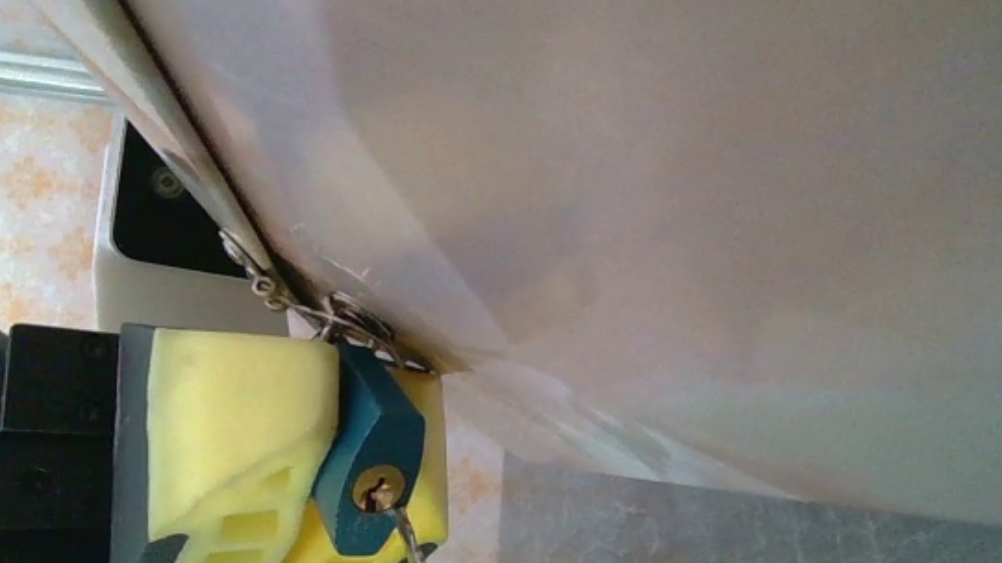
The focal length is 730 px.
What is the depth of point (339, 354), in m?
0.11
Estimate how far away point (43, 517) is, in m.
0.15
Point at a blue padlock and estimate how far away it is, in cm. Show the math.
Location: (369, 473)
Edges: (353, 554), (385, 366)
Apparent size = sqrt((385 - 353)**2 + (554 - 366)**2) = 191 px
True size ~ 3.0 cm
Depth = focal length * true size / apparent size = 730 * 3.0 / 191 = 11.5 cm
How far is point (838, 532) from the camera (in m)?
0.21
